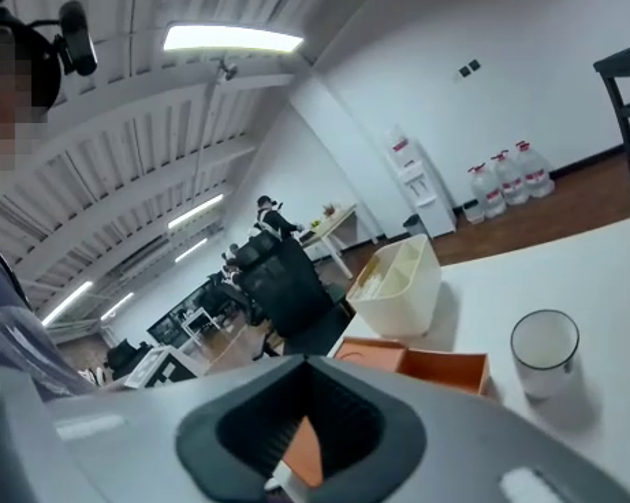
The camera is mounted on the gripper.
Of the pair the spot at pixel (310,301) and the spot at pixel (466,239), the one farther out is the spot at pixel (466,239).
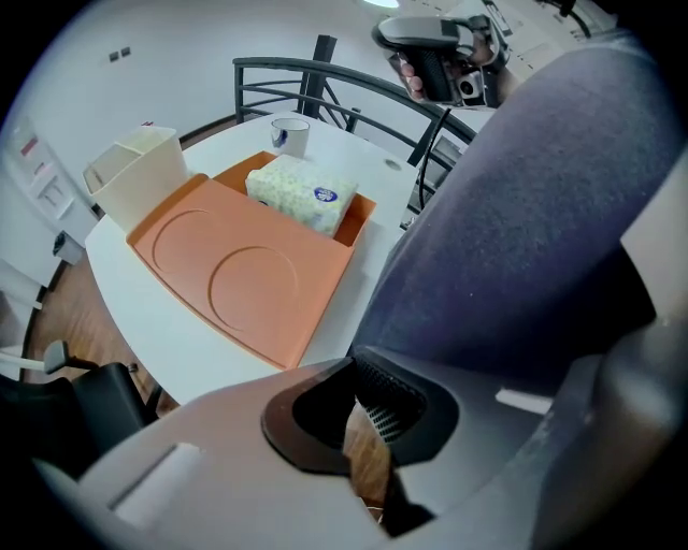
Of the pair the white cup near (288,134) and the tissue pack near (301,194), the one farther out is the white cup.
